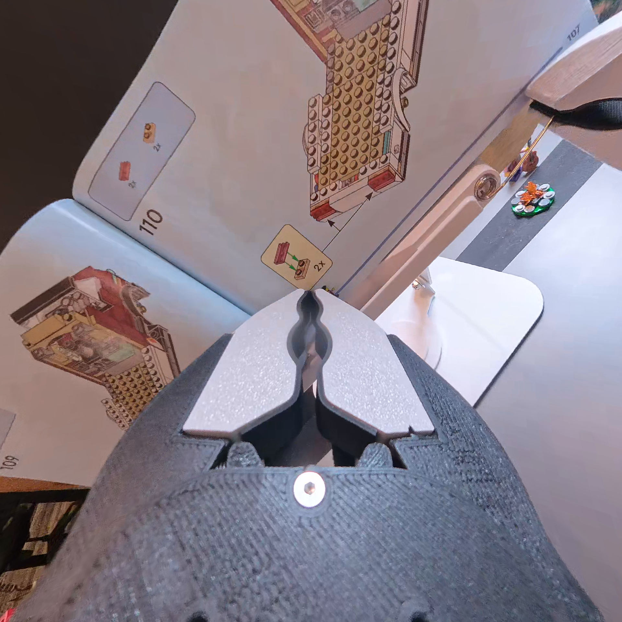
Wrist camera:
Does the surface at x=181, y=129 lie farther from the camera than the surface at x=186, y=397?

yes

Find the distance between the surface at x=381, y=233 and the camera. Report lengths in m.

0.127

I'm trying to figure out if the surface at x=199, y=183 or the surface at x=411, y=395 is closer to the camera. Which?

surface at x=411, y=395

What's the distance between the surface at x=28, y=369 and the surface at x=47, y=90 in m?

0.103

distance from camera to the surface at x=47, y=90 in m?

0.087

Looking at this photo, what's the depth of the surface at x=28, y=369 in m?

0.106

